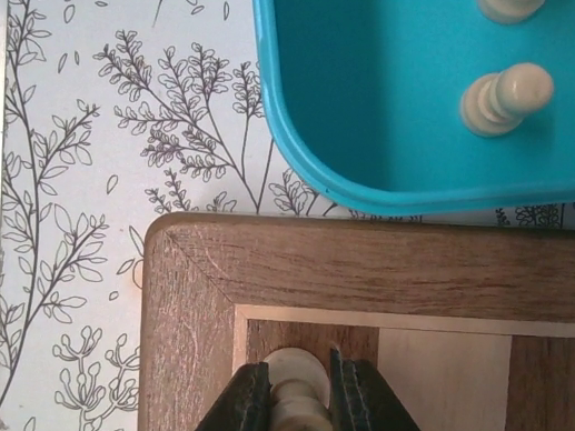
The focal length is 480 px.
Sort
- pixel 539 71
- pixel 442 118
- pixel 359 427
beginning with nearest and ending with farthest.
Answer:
1. pixel 359 427
2. pixel 539 71
3. pixel 442 118

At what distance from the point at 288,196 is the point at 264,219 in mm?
24

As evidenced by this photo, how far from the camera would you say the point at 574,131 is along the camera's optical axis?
12.3 cm

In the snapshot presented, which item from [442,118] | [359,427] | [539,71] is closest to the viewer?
[359,427]

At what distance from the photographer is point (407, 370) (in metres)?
0.107

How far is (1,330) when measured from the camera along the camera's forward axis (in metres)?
0.141

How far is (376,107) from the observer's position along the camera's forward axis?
0.127 meters

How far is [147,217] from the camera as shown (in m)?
0.136

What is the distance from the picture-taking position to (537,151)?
124mm

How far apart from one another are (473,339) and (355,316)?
0.027 metres

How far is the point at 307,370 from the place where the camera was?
0.331ft

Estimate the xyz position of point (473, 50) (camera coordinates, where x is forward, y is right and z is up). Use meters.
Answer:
(0.125, 0.049, 0.044)

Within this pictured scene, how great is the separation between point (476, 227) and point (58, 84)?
0.119m

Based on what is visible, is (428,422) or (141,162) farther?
(141,162)

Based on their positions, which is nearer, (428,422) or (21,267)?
(428,422)

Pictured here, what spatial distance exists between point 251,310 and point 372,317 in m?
0.027

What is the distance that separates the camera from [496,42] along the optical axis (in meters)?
0.124

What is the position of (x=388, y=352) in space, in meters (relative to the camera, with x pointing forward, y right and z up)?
(0.107, 0.023, -0.031)

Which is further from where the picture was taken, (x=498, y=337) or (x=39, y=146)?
(x=39, y=146)

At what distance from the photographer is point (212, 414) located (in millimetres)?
70

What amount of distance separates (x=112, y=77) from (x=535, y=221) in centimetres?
12.4

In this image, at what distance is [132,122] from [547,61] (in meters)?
0.114

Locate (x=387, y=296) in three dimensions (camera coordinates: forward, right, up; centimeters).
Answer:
(10.7, 2.3, -1.8)
